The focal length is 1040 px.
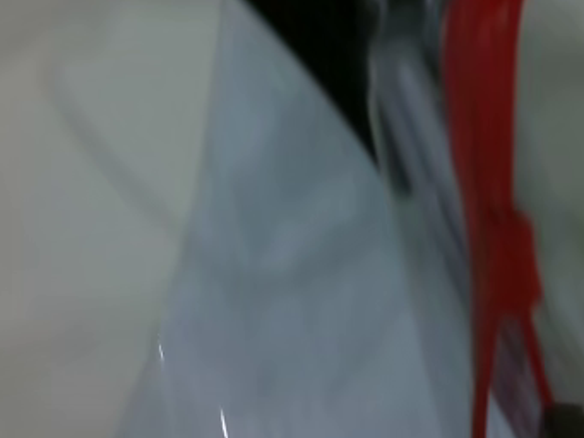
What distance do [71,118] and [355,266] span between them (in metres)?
0.123

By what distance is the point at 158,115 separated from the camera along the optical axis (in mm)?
364

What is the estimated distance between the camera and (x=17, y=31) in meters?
0.398

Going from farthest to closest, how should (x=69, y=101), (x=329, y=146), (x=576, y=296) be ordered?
(x=69, y=101), (x=329, y=146), (x=576, y=296)

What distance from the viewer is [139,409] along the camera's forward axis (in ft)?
1.078

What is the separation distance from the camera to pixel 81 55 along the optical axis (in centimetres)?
38.4

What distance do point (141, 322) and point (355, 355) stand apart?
7.3 cm

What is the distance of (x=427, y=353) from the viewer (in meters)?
0.301

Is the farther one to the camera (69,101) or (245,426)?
(69,101)

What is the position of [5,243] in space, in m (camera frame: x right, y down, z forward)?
(-0.097, 0.008, 0.367)

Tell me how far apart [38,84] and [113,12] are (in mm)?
38

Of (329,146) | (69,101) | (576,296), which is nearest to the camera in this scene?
(576,296)

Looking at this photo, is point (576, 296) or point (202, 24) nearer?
point (576, 296)

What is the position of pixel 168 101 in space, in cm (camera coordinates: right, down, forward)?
(-4.3, -4.1, 36.4)

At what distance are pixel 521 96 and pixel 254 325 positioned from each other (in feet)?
0.359

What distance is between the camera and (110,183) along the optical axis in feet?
1.184

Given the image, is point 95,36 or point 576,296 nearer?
point 576,296

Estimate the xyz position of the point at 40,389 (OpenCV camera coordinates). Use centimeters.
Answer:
(-8.0, 5.4, 34.3)

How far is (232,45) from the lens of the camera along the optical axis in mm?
363

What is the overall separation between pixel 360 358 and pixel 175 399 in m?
0.060

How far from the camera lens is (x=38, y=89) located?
1.263 feet

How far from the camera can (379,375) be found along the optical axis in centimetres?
30.4
